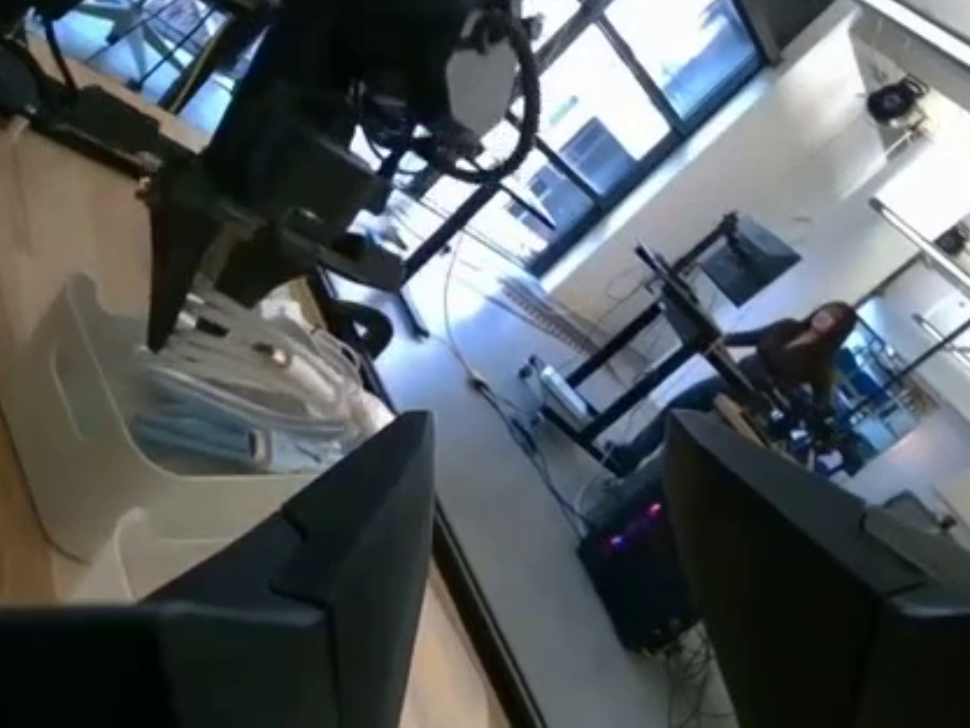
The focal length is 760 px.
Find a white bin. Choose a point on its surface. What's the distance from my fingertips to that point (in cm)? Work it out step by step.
Where the fingertips would meet: at (563, 440), depth ≈ 10.9 cm
White bin: at (73, 389), depth ≈ 37.5 cm
Ahead = object depth − fingertip depth = 37.5 − 10.9 = 26.6 cm
Right of the fingertips ≈ -21.9 cm
Down from the fingertips ≈ 2.1 cm
Total distance = √(ahead² + right² + down²) = √(26.6² + (-21.9)² + 2.1²) = 34.5 cm
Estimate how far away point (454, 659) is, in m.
0.557
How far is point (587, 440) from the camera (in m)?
4.058
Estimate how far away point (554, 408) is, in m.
4.086
